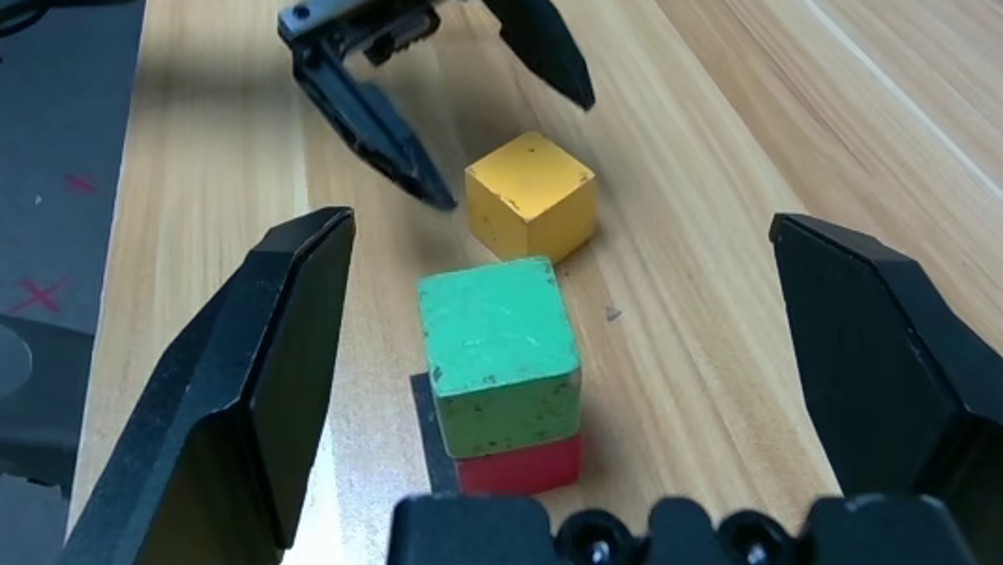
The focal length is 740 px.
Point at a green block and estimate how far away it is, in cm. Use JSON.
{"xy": [505, 374], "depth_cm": 19.7}
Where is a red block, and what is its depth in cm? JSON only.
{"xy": [538, 468], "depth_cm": 23.2}
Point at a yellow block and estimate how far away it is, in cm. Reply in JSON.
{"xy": [531, 196], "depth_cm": 29.0}
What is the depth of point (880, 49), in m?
0.400
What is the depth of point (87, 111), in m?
1.630
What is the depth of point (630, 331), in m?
0.286
